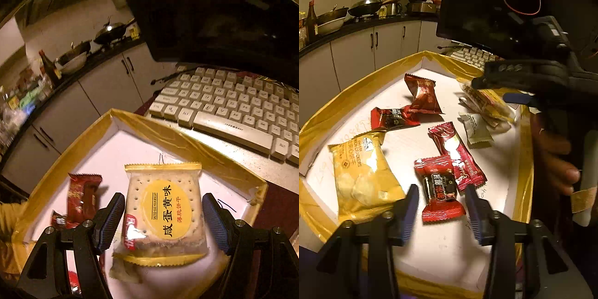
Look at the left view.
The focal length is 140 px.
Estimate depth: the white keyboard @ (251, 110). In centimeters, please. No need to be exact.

Roughly 15 centimeters

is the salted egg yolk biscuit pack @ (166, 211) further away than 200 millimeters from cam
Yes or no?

No

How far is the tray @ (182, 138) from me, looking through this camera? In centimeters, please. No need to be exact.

Roughly 15 centimeters

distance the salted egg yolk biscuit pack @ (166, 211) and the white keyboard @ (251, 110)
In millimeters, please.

Roughly 165 millimeters

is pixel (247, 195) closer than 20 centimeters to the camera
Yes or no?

Yes

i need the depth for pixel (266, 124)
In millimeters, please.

Roughly 129 millimeters

